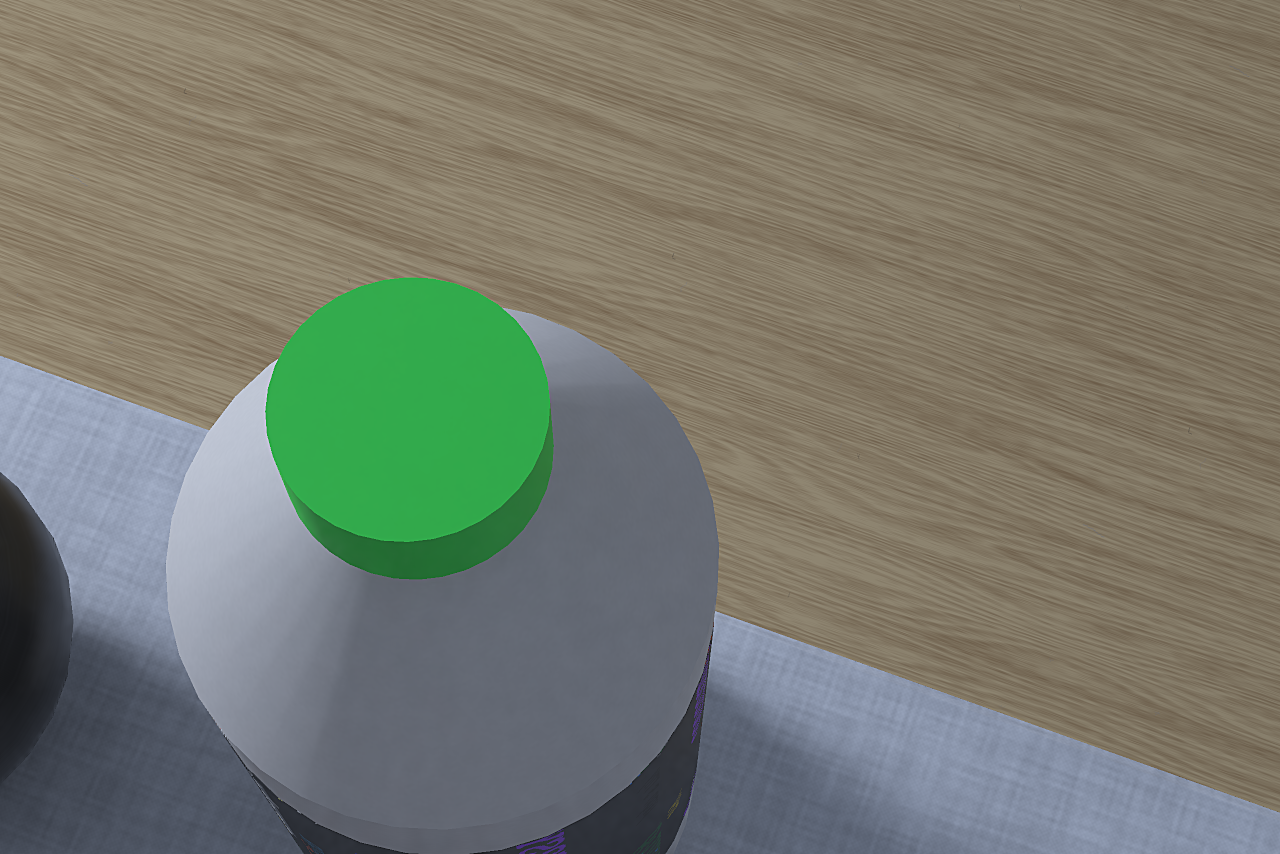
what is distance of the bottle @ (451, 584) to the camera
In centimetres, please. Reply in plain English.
The camera sees the bottle @ (451, 584) at a depth of 26.0 cm.

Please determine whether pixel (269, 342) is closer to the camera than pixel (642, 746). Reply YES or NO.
NO

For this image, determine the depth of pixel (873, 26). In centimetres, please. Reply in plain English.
Along the camera's viewing axis, pixel (873, 26) is 139.9 cm out.

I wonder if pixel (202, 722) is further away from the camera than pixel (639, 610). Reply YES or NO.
YES

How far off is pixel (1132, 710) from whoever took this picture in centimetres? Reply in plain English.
The distance between the camera and pixel (1132, 710) comes out to 124.8 cm.

